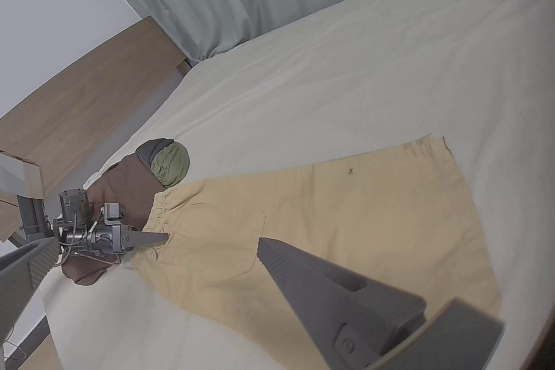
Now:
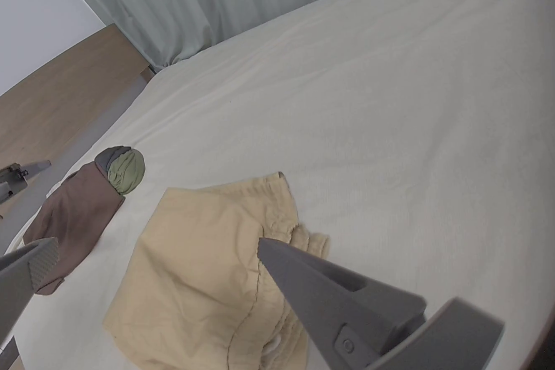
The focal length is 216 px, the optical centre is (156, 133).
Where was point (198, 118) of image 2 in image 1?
[243, 113]
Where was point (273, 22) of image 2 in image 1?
[315, 16]
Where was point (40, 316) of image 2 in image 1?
[80, 306]
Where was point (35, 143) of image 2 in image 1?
[73, 133]
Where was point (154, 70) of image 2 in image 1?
[190, 64]
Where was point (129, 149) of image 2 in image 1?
[172, 142]
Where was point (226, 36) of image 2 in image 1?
[265, 30]
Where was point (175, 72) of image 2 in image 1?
[212, 66]
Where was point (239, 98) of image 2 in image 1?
[287, 94]
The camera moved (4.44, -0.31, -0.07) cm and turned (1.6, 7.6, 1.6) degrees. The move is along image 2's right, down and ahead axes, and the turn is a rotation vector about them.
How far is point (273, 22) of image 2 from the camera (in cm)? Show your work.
Same point in image 1: (315, 16)
Lens distortion: too large to triangulate
Depth: about 86.0 cm
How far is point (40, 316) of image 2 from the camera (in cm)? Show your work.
Same point in image 1: (80, 306)
Lens distortion: too large to triangulate
Depth: about 32.8 cm
